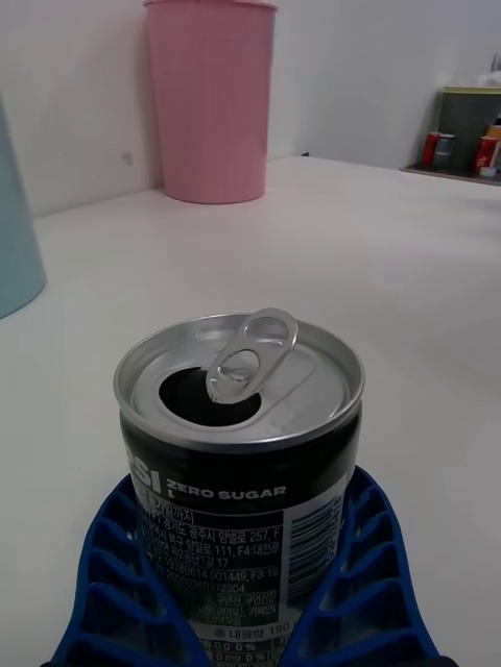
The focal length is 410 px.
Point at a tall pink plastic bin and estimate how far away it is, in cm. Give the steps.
Pixel: (213, 98)
Edges: (152, 102), (268, 102)
Apparent size = 268 - 152 = 116 px
Physical size: about 15.4 cm
Distance from the camera = focal length * physical size / apparent size = 410 * 15.4 / 116 = 54.4 cm
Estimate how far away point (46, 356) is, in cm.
26.6
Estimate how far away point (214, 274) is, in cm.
37.4
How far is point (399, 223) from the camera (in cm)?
50.3
